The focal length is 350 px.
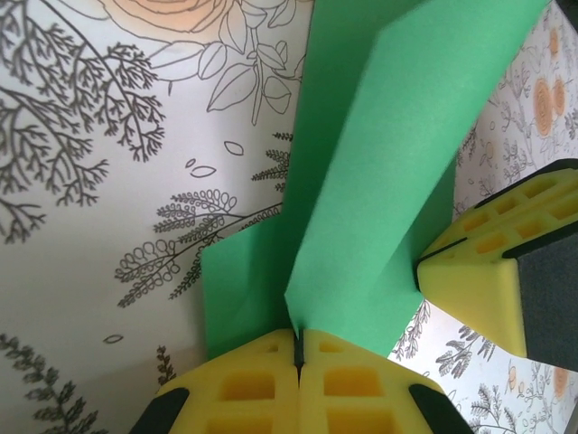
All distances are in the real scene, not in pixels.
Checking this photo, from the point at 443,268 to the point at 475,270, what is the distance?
0.013 m

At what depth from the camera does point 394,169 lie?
80 mm

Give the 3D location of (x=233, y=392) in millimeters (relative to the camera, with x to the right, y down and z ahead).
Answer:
(-12, 36, 71)

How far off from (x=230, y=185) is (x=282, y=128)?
23mm

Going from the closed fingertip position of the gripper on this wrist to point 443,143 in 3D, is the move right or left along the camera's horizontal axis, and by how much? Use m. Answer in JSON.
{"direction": "right", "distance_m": 0.033}

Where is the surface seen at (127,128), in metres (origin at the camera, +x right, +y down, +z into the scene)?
(-0.033, -0.018, 0.071)

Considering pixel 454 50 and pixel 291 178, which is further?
pixel 291 178

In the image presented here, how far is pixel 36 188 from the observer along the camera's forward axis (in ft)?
0.201

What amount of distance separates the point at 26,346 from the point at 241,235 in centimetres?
4.5

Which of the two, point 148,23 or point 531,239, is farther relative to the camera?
point 531,239

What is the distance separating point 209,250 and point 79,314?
0.027m

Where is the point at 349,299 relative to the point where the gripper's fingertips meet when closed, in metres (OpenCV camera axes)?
(0.014, -0.012, 0.002)

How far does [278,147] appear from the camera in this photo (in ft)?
0.312

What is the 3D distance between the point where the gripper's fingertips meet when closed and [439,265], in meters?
0.061

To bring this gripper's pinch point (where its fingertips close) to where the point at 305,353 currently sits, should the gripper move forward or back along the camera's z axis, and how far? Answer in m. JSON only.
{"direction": "back", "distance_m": 0.018}

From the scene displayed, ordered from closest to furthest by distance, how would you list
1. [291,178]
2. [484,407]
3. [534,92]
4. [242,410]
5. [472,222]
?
1. [242,410]
2. [291,178]
3. [472,222]
4. [484,407]
5. [534,92]

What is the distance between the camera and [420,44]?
7.0 centimetres

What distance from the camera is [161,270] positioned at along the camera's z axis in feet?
0.247

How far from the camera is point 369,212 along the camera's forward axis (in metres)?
0.084

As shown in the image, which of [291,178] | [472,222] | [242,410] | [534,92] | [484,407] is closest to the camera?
[242,410]

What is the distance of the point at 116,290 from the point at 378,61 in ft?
0.229

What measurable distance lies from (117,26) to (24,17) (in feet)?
0.049

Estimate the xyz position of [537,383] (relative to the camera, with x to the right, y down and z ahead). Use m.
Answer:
(0.167, 0.113, 0.237)

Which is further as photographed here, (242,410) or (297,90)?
(297,90)

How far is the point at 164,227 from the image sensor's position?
7.6 centimetres

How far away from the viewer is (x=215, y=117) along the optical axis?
0.273 ft

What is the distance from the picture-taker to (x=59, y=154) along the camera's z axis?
63 mm
